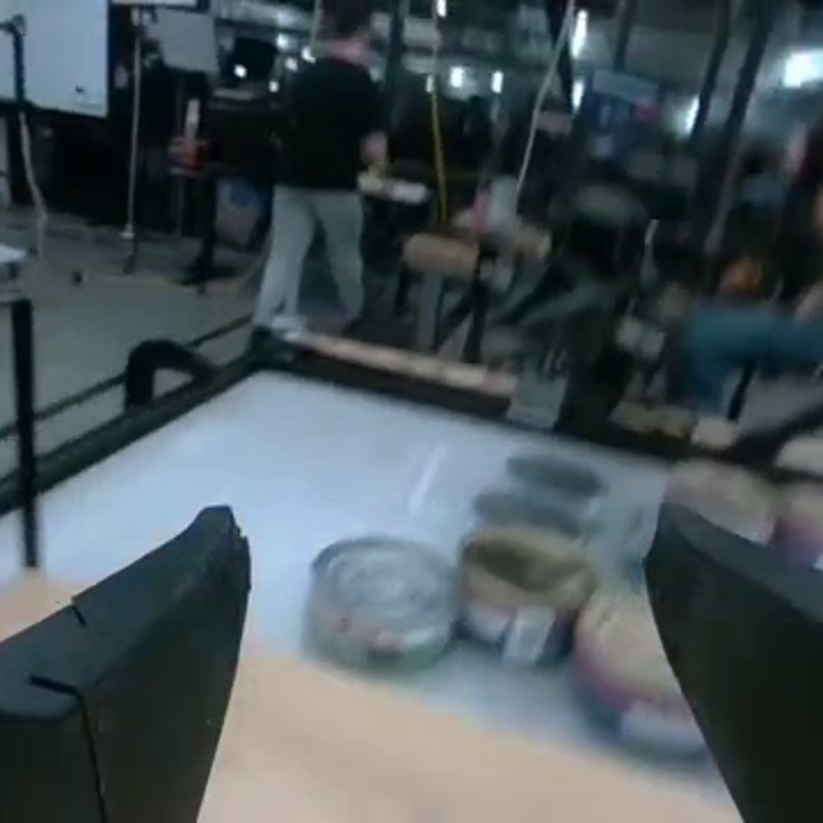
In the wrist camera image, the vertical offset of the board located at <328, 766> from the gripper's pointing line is 16 cm down.
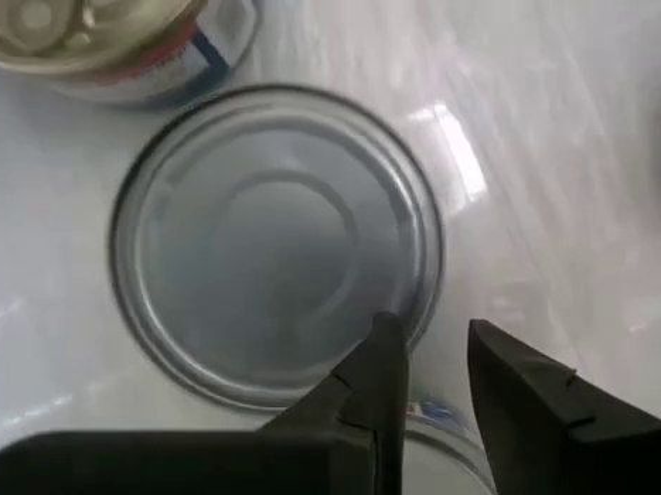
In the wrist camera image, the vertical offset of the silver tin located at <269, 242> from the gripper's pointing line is 1 cm up.
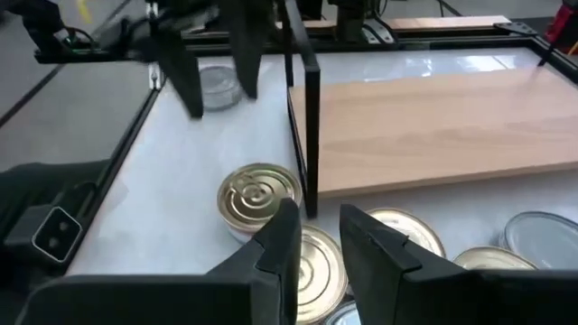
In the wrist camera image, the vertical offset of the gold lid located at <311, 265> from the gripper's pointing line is 11 cm down.
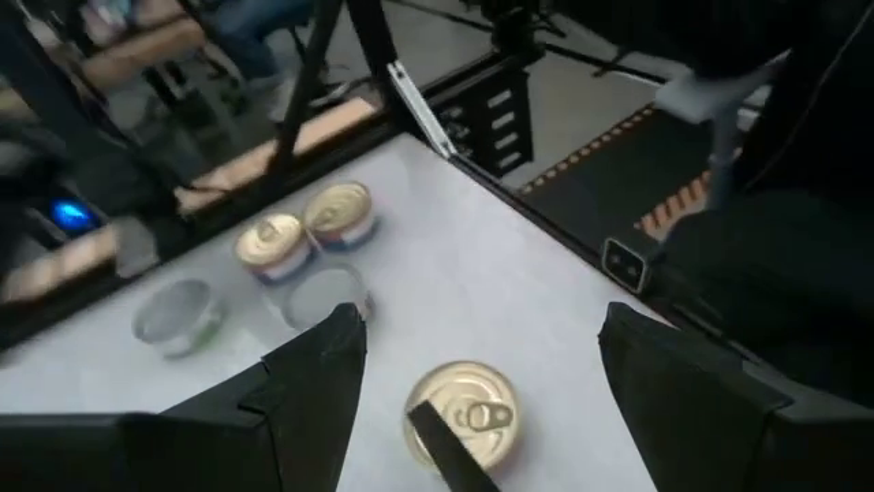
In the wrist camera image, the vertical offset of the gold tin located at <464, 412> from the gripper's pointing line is 18 cm down.
